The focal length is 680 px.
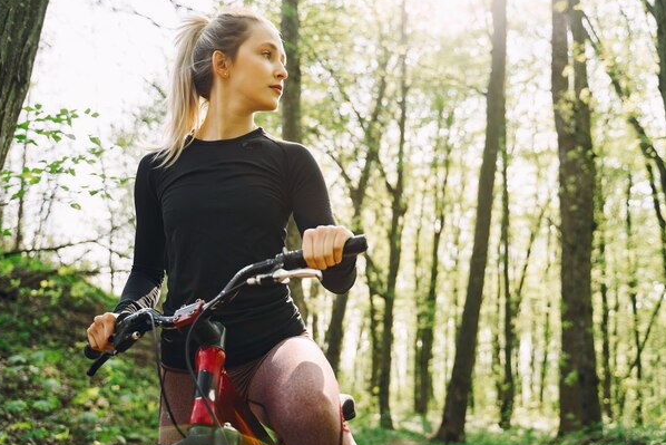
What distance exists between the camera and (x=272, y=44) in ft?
8.75

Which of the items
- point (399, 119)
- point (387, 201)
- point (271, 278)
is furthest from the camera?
point (387, 201)

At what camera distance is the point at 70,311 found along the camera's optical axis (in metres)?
13.5

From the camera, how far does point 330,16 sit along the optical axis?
13841 millimetres

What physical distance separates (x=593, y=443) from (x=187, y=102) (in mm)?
10401

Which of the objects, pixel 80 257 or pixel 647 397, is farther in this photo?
pixel 647 397

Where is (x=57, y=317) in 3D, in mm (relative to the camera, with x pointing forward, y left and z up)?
(12633, 5122, -1759)

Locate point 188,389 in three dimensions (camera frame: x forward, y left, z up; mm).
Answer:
(2377, 505, -585)

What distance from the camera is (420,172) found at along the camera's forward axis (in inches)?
1162

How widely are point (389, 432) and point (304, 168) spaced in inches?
640

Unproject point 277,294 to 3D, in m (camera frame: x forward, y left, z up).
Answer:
(2.40, 0.19, -0.26)

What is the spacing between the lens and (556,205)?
3075 cm

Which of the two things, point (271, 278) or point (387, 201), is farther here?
point (387, 201)

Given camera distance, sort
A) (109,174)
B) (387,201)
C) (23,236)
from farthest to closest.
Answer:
(387,201)
(23,236)
(109,174)

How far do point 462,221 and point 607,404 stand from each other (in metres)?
13.0

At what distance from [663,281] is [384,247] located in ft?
47.1

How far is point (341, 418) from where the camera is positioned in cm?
200

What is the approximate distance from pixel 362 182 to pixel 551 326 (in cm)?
2090

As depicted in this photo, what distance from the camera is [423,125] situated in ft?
87.5

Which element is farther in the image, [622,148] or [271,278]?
[622,148]

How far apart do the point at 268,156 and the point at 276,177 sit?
0.09m

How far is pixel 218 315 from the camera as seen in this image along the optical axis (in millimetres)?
2337

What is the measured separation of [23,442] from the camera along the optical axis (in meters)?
7.02
